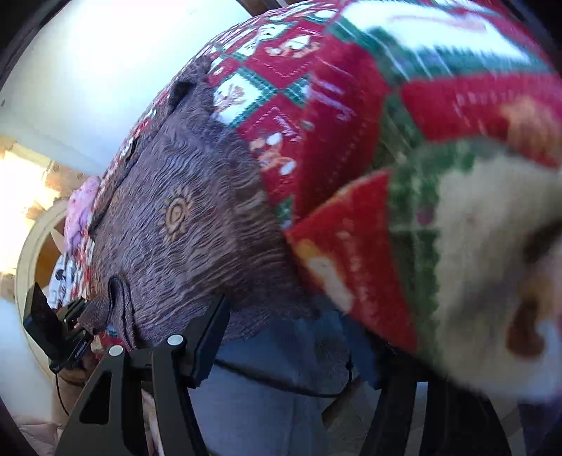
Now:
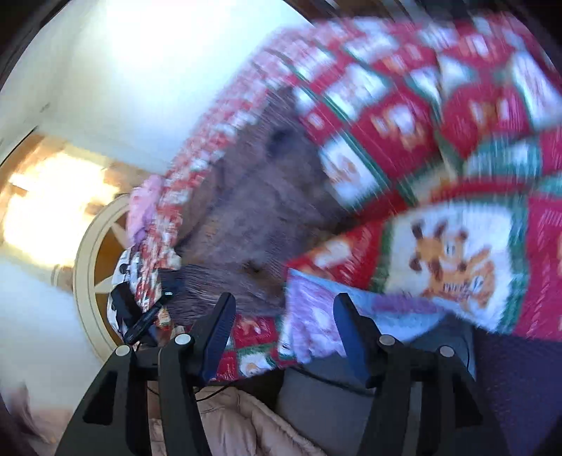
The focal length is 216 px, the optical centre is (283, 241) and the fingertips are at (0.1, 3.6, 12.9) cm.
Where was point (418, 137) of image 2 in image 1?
[311, 47]
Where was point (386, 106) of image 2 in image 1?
[284, 38]
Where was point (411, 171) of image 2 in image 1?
[301, 73]
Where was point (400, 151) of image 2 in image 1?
[291, 63]
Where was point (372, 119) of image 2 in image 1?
[266, 49]
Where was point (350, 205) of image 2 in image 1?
[232, 124]
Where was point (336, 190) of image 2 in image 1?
[220, 115]
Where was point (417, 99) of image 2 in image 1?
[316, 25]
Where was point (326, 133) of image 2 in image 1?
[224, 75]
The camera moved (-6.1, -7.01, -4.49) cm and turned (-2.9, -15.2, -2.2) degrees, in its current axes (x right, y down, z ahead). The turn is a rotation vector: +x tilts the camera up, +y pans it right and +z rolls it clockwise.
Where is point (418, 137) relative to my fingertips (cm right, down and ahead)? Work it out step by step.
Match in image 1: (311, 47)
Lens distortion: too large to triangulate
Estimated depth ≈ 14.9 cm
Right of the camera ≈ 12.1 cm
Down from the camera ≈ -9.3 cm
From the fingertips = (right, down, depth) - fingertips = (12.1, -9.3, 14.9) - (0.1, 3.6, 12.9) = (12.0, -12.9, 2.0) cm
Between the fingers? no
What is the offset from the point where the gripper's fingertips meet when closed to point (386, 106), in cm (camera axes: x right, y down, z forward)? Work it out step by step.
Match in image 1: (284, 38)
Lens distortion: too large to triangulate
Estimated depth ≈ 17.4 cm
Right of the camera ≈ 10.8 cm
Down from the camera ≈ -14.1 cm
From the fingertips = (right, down, depth) - fingertips = (10.8, -14.1, 17.4) - (0.1, 3.6, 12.9) = (10.7, -17.7, 4.5) cm
Between the fingers? no
